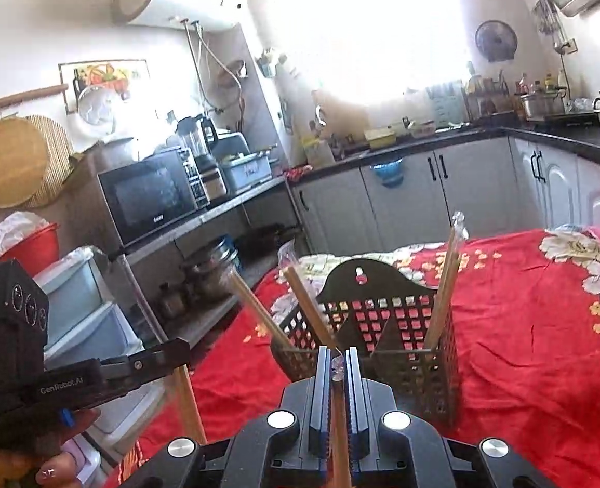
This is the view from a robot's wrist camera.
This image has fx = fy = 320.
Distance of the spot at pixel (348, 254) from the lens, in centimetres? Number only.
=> 190.3
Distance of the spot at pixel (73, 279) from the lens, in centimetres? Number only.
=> 73.9
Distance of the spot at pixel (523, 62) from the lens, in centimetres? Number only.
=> 143.9
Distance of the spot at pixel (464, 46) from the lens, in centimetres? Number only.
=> 161.0
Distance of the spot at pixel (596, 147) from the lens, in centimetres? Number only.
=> 43.6
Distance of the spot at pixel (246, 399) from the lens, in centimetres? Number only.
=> 39.8
